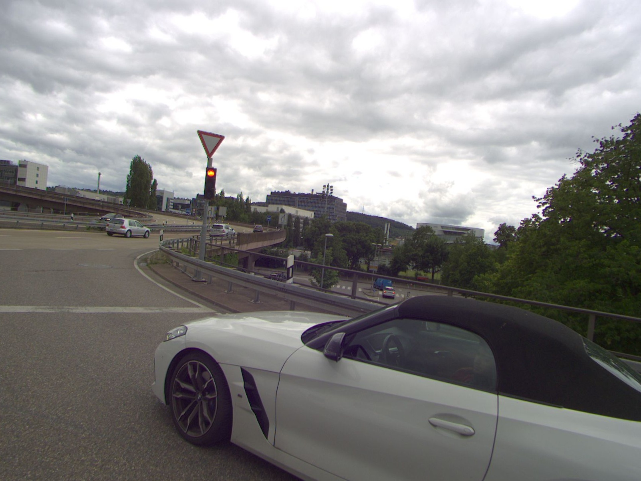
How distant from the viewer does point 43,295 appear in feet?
24.2

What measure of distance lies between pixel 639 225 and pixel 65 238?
2853 centimetres

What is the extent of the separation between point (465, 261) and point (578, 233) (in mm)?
38586

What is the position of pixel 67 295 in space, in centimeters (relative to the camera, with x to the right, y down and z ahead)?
(-500, 104, 769)

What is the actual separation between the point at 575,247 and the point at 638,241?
255cm

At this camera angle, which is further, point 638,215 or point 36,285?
point 638,215

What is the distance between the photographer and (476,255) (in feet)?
174

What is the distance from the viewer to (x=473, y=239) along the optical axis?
60.1m

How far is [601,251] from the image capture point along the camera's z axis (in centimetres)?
1518

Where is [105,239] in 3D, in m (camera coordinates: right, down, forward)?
(-15.21, -0.09, 27.71)

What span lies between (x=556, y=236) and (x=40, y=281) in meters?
16.8

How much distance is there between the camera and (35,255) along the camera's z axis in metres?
13.6

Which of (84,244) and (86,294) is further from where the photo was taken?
(84,244)

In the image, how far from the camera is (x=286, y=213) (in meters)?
73.1

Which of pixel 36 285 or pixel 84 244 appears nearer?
pixel 36 285

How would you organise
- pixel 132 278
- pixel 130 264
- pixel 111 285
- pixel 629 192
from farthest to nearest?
pixel 629 192
pixel 130 264
pixel 132 278
pixel 111 285

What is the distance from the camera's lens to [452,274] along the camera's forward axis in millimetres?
61430

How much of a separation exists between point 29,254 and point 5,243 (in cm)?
371

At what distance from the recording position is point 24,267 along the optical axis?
1042cm

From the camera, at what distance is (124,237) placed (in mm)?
30117

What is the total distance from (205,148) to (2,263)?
248 inches

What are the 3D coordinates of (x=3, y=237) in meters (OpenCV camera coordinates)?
(-15.92, -0.15, 19.60)

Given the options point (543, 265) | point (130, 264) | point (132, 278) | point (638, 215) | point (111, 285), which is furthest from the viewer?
point (543, 265)
